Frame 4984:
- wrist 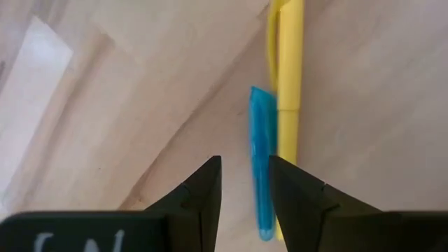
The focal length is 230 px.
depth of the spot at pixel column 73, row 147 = 18 cm
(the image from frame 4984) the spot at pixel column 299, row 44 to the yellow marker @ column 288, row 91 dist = 2 cm
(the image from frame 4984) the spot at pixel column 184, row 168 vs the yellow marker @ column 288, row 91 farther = the spot at pixel column 184, row 168
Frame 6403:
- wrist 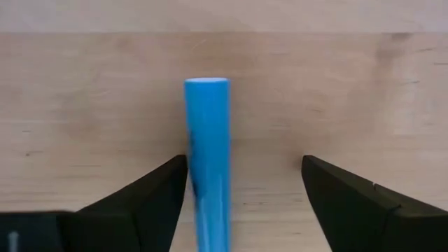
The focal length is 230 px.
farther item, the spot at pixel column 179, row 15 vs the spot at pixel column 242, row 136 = the spot at pixel column 242, row 136
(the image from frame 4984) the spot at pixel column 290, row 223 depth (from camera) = 8 cm
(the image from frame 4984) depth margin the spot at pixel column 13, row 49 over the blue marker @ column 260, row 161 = 4 cm
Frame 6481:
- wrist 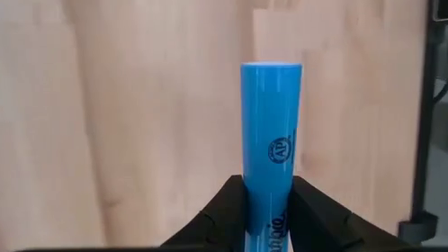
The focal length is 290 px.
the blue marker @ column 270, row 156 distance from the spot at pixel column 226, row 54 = 18 cm
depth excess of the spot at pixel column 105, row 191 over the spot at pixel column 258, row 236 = 15 cm
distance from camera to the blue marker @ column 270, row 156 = 9 cm
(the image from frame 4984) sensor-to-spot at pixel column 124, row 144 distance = 16 cm
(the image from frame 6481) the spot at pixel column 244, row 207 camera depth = 9 cm
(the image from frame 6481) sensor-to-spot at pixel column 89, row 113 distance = 23 cm
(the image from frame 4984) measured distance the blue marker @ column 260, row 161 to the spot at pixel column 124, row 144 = 10 cm
